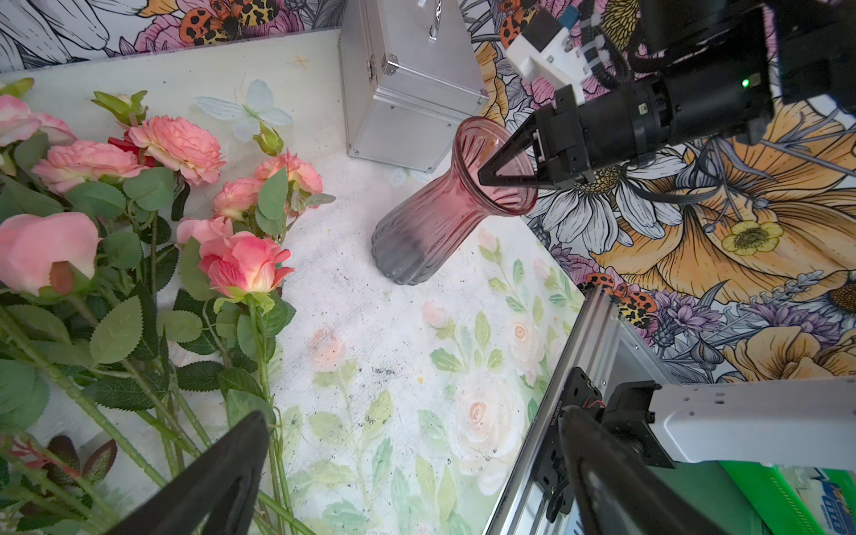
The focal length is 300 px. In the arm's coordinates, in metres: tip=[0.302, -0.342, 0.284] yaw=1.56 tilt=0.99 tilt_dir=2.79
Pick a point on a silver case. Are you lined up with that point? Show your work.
Silver case: at (411, 79)
Going straight down, the gripper lands at: (302, 415)
Error right in the picture ≈ 0.058 m
Error up in the picture ≈ 0.356 m
Picture right, in the arm's axes = (cos(yaw), sin(yaw)) = (cos(1.56), sin(1.56)) = (0.011, 1.000)
Picture up, in the arm's axes = (-sin(yaw), cos(yaw)) = (-1.000, 0.011)
Move = error right × picture right + error up × picture up = 0.058 × (0.011, 1.000) + 0.356 × (-1.000, 0.011) = (-0.355, 0.062) m
Goal = tip + move = (0.302, -0.342) + (-0.355, 0.062) = (-0.053, -0.280) m
Length of the move = √((-0.355)² + 0.062²) = 0.360 m
Lined up (within 0.02 m)? 0.360 ≥ 0.02, so no
